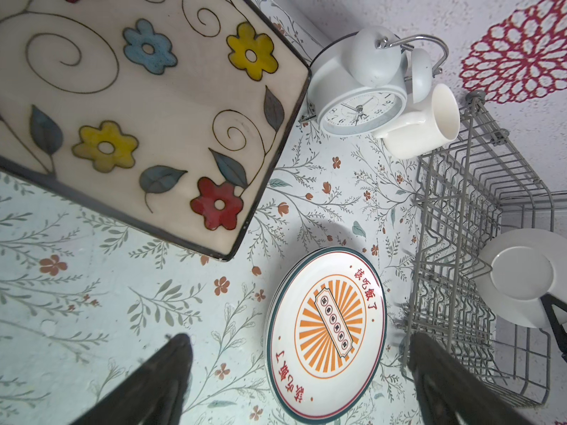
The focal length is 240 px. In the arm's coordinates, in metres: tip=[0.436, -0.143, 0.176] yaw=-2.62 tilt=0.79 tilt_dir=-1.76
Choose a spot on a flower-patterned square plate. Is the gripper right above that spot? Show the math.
Flower-patterned square plate: pixel (143, 99)
Spot straight below the gripper: (215, 281)
Gap right in the image ≈ -0.064 m
Gap up in the image ≈ 0.134 m
Image right, in the arm's axes = (cos(yaw), sin(yaw)) = (cos(-2.62), sin(-2.62)) = (-0.867, -0.498)
Image up, in the arm's axes = (-sin(yaw), cos(yaw)) = (0.498, -0.867)
Move = gap right × image right + gap up × image up = -0.064 × (-0.867, -0.498) + 0.134 × (0.498, -0.867) = (0.122, -0.084) m
Goal = tip + move = (0.436, -0.143) + (0.122, -0.084) = (0.558, -0.227) m
Length of the move = √(0.122² + (-0.084)²) = 0.148 m
Lined up (within 0.02 m)? 0.148 ≥ 0.02, so no
